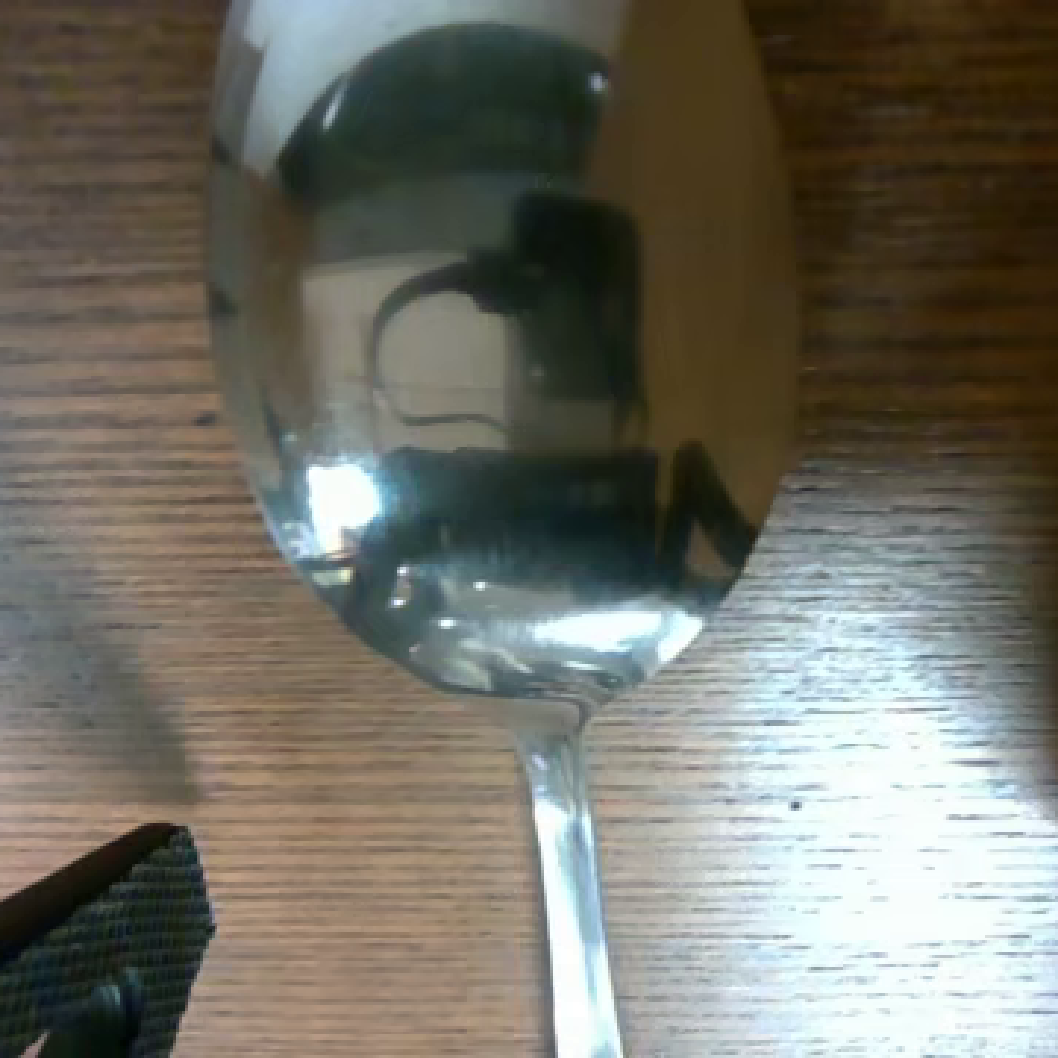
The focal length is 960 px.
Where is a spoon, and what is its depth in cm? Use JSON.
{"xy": [501, 239], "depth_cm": 6.2}
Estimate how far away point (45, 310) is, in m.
0.077
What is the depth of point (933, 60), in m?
0.068
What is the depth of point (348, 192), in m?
0.062
